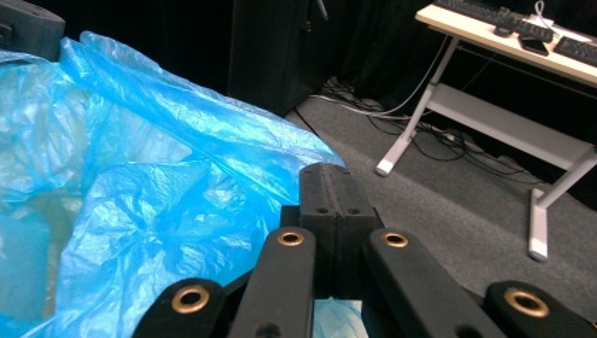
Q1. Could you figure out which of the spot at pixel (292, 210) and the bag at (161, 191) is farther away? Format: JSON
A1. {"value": "bag at (161, 191)"}

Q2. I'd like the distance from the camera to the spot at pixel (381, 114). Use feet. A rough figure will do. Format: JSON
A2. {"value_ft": 6}

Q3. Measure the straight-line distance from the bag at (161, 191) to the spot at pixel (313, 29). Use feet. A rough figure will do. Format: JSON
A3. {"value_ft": 5}

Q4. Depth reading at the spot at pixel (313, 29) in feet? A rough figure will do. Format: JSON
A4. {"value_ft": 5}

